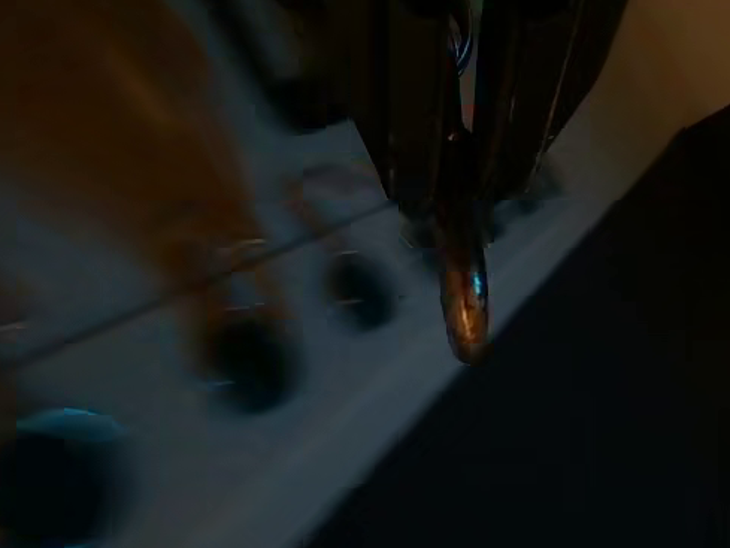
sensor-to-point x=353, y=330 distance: 17.7 centimetres
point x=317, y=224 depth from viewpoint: 18.3 centimetres
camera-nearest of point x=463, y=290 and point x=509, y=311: Point x=463, y=290
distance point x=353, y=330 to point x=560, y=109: 10.8 centimetres
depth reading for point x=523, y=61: 7.5 centimetres
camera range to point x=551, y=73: 7.6 centimetres
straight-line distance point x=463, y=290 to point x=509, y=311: 15.6 centimetres
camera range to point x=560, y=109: 8.1 centimetres
